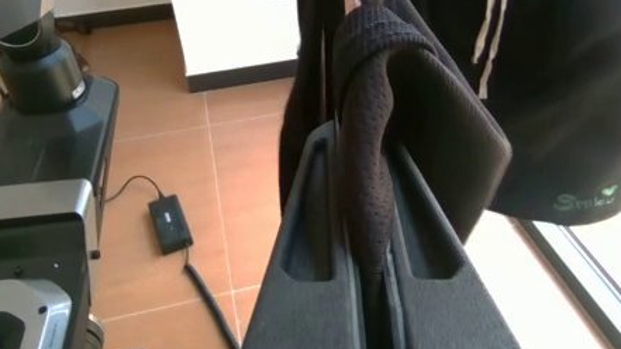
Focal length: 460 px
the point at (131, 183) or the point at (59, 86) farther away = The point at (131, 183).
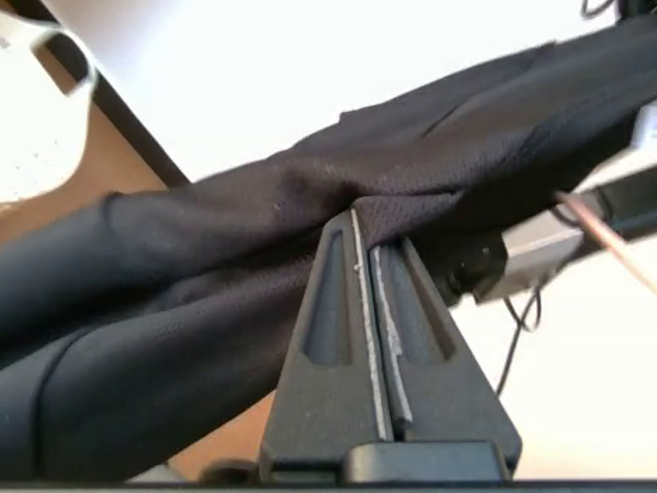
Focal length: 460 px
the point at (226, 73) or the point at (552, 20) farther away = The point at (226, 73).
